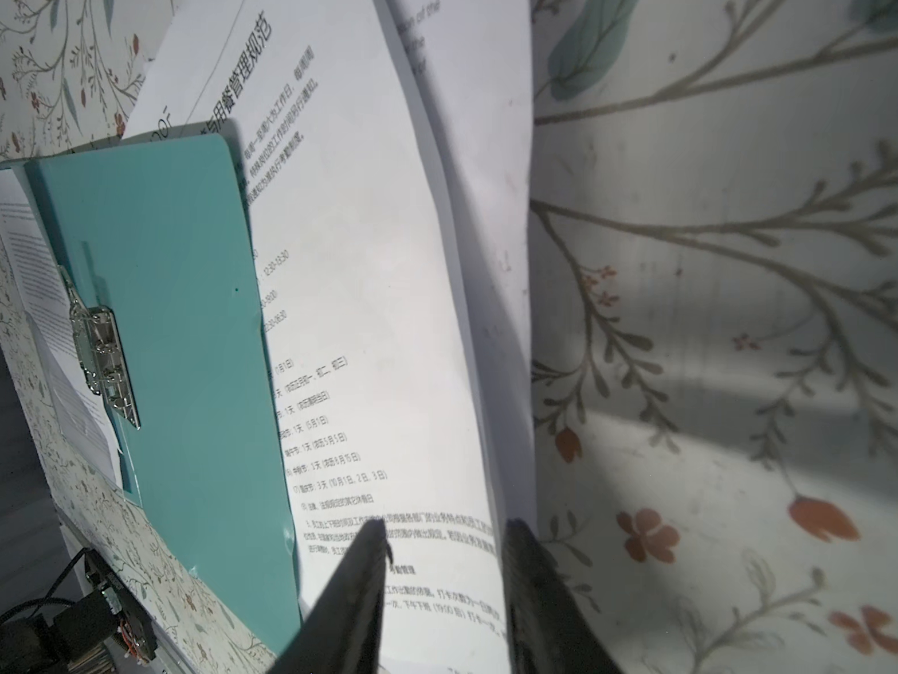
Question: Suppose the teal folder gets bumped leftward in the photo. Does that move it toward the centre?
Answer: no

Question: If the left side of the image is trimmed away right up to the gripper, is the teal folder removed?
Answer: yes

